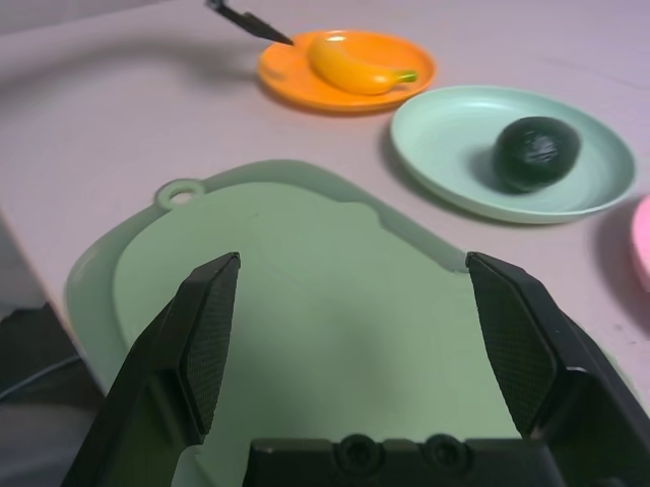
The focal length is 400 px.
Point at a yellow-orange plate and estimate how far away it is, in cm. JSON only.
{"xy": [285, 71], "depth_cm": 46.5}
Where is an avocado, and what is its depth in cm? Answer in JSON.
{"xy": [538, 147], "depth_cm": 27.9}
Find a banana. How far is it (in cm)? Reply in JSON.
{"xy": [352, 75], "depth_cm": 41.9}
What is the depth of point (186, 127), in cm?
38.9
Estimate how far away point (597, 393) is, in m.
0.073
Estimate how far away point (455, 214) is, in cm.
29.8
